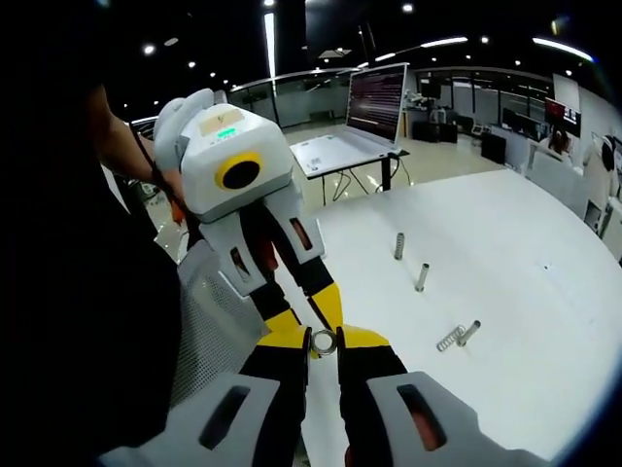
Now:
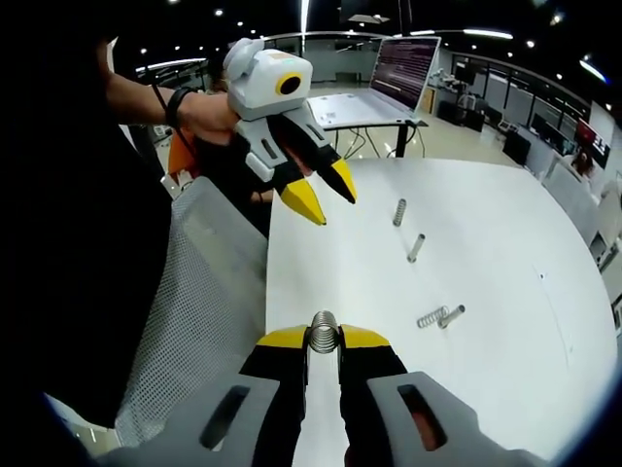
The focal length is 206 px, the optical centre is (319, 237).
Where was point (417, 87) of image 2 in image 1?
[393, 117]
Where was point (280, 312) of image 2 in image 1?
hidden
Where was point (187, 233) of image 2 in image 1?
[196, 298]
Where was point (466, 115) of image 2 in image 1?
[439, 130]
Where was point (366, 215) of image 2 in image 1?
[368, 255]
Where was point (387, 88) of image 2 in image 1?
[364, 123]
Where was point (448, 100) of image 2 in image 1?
[420, 119]
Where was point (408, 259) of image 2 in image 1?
[416, 289]
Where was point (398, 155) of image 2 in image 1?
[386, 188]
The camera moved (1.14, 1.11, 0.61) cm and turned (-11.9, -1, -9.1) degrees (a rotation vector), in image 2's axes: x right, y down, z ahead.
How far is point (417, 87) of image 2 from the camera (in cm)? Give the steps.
In image 1: (393, 117)
Lens distortion: too large to triangulate
Estimated depth ≈ 36.0 cm
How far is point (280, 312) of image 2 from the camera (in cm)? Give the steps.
In image 1: hidden, so can't triangulate
Estimated depth ≈ 27.8 cm
